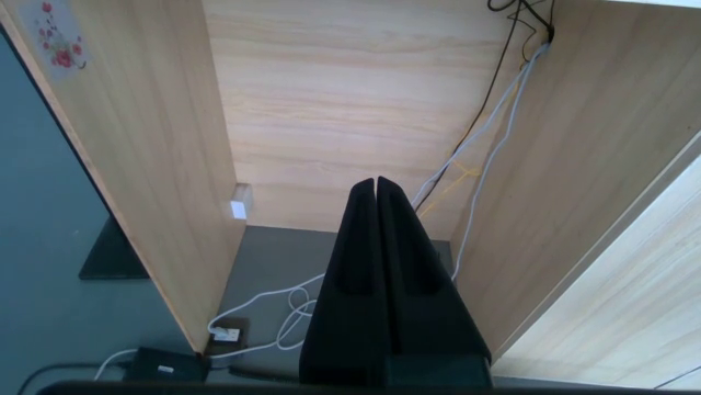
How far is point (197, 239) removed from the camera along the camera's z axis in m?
0.887

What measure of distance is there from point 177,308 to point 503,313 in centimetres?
74.0

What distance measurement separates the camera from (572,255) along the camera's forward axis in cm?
64.4

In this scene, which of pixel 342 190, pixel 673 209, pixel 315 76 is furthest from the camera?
pixel 342 190

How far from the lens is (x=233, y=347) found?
1.036 metres

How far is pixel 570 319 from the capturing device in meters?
0.736

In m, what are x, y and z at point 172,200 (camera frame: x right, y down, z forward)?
(-0.353, -0.020, 0.747)

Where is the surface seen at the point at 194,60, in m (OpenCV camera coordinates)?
(-0.322, -0.314, 0.775)

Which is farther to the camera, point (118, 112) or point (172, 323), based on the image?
point (172, 323)

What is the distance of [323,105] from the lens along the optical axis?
3.090ft

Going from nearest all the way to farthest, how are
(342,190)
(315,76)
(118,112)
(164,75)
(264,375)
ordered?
1. (118,112)
2. (164,75)
3. (315,76)
4. (264,375)
5. (342,190)

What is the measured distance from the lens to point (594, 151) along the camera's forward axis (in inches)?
24.02

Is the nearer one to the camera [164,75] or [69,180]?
[164,75]

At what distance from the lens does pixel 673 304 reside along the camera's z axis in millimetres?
681

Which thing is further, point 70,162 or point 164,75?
point 70,162

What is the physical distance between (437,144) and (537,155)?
0.285 meters

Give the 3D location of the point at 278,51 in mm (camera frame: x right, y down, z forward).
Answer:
(-159, -366, 847)

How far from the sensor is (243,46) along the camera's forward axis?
84.5 centimetres

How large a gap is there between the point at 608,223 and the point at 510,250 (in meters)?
0.286

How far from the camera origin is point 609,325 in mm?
744

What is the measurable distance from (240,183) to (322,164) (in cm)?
27.2

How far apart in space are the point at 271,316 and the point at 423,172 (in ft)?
2.016

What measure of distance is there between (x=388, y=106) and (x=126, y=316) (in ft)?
3.104
